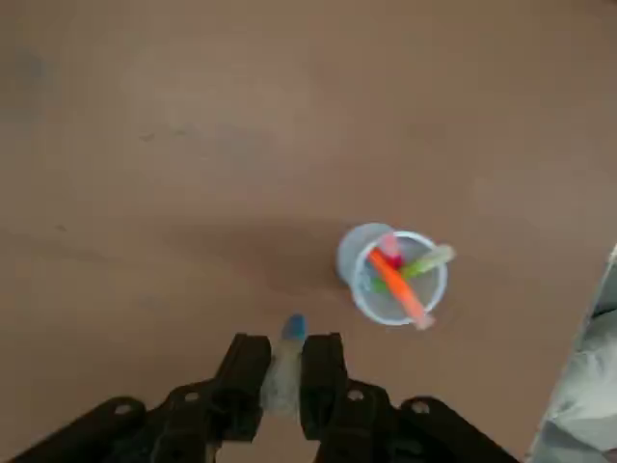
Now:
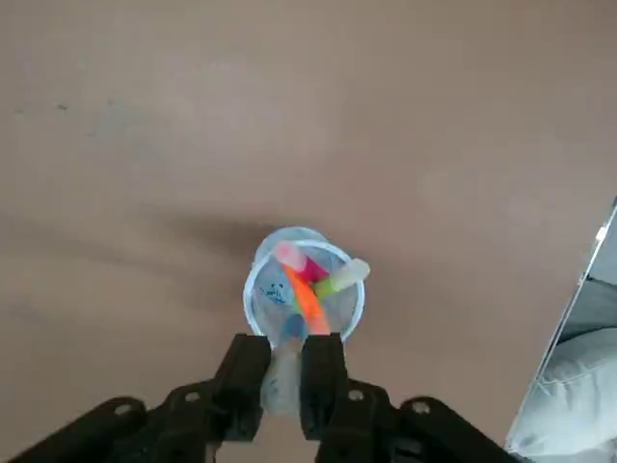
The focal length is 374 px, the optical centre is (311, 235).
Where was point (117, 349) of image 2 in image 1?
[225, 333]
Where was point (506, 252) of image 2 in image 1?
[546, 238]
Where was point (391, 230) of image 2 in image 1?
[450, 223]
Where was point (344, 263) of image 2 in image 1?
[430, 250]
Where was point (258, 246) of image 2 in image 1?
[341, 242]
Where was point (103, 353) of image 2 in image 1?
[214, 337]
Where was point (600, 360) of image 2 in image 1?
out of view
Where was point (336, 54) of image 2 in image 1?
[402, 79]
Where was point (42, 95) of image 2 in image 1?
[167, 124]
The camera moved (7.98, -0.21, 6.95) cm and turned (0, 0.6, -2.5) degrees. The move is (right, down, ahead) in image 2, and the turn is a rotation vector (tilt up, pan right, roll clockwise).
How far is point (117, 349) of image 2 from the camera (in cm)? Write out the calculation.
Same point in image 1: (225, 333)
Lens distortion: small
With the camera's turn undone = (225, 333) rotated by (0, -0.6, 2.5) degrees = (217, 329)
Disparity in x = 217 − 117 = 100 px
Pixels from centre = 217 − 311 = -94 px
Depth = (focal length × move right − pixels from centre × move ahead) ÷ disparity = (374 × 7.98 − (-94) × 6.95) ÷ 100 = (2984.52 − (-653.3)) ÷ 100 = 3637.82 ÷ 100 = 36.4 cm
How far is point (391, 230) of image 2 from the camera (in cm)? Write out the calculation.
Same point in image 1: (450, 223)
Lens distortion: small
With the camera's turn undone = (450, 223) rotated by (0, -0.6, 2.5) degrees = (446, 229)
Disparity in x = 446 − 391 = 55 px
Pixels from centre = 446 − 311 = 135 px
Depth = (focal length × move right − pixels from centre × move ahead) ÷ disparity = (374 × 7.98 − 135 × 6.95) ÷ 55 = (2984.52 − 938.25) ÷ 55 = 2046.27 ÷ 55 = 37.2 cm
